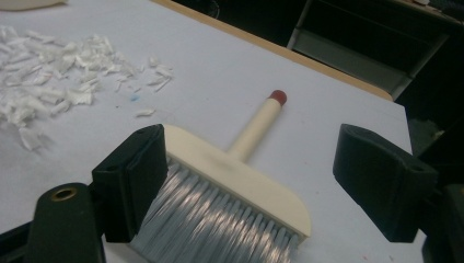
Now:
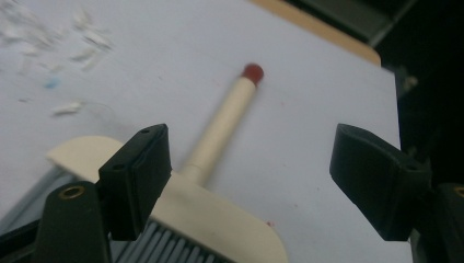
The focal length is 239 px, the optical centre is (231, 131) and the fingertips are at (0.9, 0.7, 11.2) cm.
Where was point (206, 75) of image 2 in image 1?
[241, 97]
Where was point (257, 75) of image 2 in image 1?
[282, 98]
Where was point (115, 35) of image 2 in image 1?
[176, 71]
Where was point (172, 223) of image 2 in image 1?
[221, 180]
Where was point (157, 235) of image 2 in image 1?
[208, 191]
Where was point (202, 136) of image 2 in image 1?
[240, 135]
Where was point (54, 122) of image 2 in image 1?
[136, 120]
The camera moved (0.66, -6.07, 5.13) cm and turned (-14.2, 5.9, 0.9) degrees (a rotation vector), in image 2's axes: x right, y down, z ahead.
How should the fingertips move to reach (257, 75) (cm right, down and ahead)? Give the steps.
Same point in image 1: (282, 98)
Lens distortion: small
With the camera's turn undone = (282, 98) rotated by (14.2, -5.9, -0.9) degrees = (258, 35)
Parallax in y = 35 − 75 = -40 px
Pixels from centre = 35 − 131 = -96 px
Depth = (focal length × move down − pixels from centre × move ahead) / parallax = (239 × (-6.07) − (-96) × 5.13) / (-40) = (-1450.73 − (-492.48)) / (-40) = -958.25 / (-40) = 24.0 cm
Right of the camera = (x − centre x) × depth / focal length = (257 − 231) × 24.0 / 239 = 2.6 cm
Down from the camera = (y − centre y) × depth / focal length = (75 − 131) × 24.0 / 239 = -5.6 cm
From the fingertips = (right, down, depth) − fingertips = (2.6, -5.6, 24.0) − (0.9, 0.7, 11.2) = (1.7, -6.3, 12.8) cm
Would closing now pinch that exact spot? no
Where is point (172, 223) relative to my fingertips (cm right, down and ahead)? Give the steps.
Same point in image 1: (221, 180)
Lens distortion: small
With the camera's turn undone = (221, 180) rotated by (14.2, -5.9, -0.9) degrees = (197, 121)
Parallax in y = 121 − 223 = -102 px
Pixels from centre = 121 − 131 = -10 px
Depth = (focal length × move down − pixels from centre × move ahead) / parallax = (239 × (-6.07) − (-10) × 5.13) / (-102) = (-1450.73 − (-51.3)) / (-102) = -1399.43 / (-102) = 13.7 cm
Right of the camera = (x − centre x) × depth / focal length = (172 − 231) × 13.7 / 239 = -3.4 cm
Down from the camera = (y − centre y) × depth / focal length = (223 − 131) × 13.7 / 239 = 5.3 cm
From the fingertips = (right, down, depth) − fingertips = (-3.4, 5.3, 13.7) − (0.9, 0.7, 11.2) = (-4.3, 4.6, 2.5) cm
Would closing now pinch that exact spot? no
